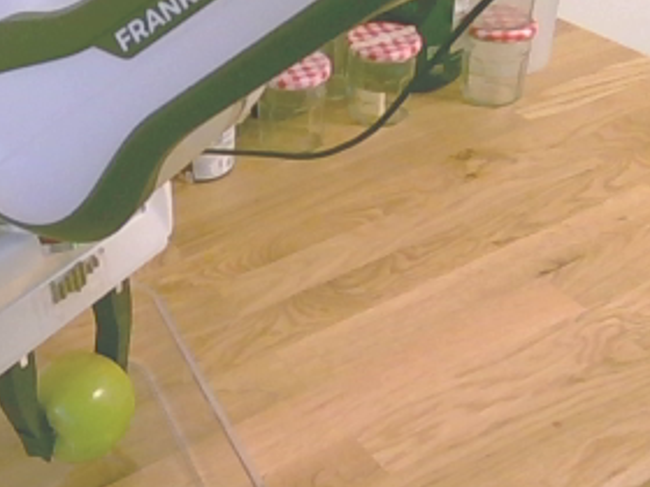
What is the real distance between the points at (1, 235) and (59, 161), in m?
0.171
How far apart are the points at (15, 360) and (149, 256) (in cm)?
12.3
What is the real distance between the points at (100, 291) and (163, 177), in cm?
21.4
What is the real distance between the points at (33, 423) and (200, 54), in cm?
32.6
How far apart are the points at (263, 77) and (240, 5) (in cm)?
2.6
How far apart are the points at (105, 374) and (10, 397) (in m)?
0.092
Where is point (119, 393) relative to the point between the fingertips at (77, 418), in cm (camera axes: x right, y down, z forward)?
2.7, -1.5, 1.7
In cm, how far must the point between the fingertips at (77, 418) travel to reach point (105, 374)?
3.7
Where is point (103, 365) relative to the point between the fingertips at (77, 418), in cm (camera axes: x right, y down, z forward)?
1.6, -3.5, 1.3
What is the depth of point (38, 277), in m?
0.529
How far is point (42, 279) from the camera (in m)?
0.533
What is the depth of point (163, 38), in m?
0.323
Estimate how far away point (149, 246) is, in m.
0.614
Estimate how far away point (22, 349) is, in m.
0.530
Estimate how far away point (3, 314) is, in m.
0.509
